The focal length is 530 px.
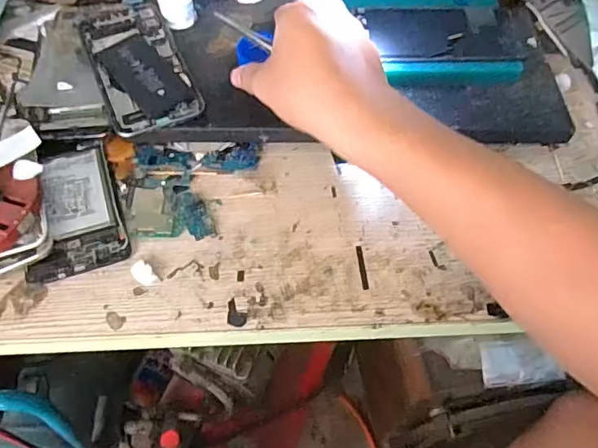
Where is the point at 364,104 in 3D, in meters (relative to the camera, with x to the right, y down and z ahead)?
(0.040, -0.073, 0.324)

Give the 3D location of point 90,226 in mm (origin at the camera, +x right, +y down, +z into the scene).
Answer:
(-156, 2, 393)

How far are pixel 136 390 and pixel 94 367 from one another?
235 millimetres

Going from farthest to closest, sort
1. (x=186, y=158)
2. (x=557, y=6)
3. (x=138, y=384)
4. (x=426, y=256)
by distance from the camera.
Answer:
(x=138, y=384) → (x=557, y=6) → (x=186, y=158) → (x=426, y=256)

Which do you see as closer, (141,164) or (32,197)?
(32,197)

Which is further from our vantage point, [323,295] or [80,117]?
[80,117]

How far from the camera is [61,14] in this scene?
50.1 cm

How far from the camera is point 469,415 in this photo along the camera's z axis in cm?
76.7

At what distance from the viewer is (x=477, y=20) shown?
478 millimetres

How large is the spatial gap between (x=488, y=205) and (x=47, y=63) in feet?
1.289

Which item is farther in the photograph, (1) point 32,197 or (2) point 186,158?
(2) point 186,158

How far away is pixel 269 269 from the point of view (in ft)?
1.262

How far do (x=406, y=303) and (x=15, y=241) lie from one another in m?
0.276

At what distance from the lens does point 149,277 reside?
1.234 ft

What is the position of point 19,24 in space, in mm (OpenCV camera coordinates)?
(-272, -195, 515)

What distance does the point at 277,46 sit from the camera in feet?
1.189

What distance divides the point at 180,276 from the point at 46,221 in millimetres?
106

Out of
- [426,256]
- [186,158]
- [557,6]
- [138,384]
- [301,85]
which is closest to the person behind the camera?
[301,85]

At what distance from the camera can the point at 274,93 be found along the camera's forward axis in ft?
1.204

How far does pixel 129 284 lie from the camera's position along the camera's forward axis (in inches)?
14.78

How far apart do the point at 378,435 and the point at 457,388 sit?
0.389 meters

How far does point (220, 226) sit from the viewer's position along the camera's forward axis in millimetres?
404

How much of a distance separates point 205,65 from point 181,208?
13.7cm
